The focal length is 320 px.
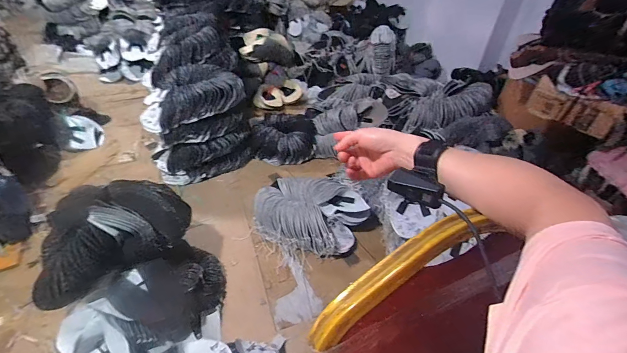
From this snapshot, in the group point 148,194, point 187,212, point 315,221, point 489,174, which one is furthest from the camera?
point 315,221

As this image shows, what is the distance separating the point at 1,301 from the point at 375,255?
1.446 meters

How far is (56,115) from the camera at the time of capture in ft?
5.812

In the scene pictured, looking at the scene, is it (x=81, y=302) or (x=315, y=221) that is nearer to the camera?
(x=81, y=302)

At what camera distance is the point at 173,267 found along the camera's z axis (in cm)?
110.1

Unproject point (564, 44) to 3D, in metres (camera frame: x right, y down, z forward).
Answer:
(0.867, -0.454, 1.106)

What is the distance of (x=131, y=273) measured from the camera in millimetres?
1014

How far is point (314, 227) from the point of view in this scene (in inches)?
53.95

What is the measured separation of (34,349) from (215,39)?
1552 mm

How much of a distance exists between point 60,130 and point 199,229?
1.050 meters

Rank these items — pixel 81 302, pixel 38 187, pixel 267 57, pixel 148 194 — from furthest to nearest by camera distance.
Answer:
1. pixel 267 57
2. pixel 38 187
3. pixel 148 194
4. pixel 81 302

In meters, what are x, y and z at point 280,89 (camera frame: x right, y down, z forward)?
(-0.239, -0.625, 2.290)

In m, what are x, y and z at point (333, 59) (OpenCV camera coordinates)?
(0.162, -0.944, 2.579)

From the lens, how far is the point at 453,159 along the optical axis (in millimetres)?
422

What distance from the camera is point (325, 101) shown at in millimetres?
2161

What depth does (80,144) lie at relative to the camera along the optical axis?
5.833 ft

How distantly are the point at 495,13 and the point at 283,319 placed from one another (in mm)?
1766

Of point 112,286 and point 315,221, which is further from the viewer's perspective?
point 315,221

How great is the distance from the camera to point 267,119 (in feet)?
6.617

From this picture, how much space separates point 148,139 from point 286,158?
33.02 inches

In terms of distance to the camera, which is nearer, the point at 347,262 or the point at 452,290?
the point at 452,290

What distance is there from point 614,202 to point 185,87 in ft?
6.602

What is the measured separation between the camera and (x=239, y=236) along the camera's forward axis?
146.6cm
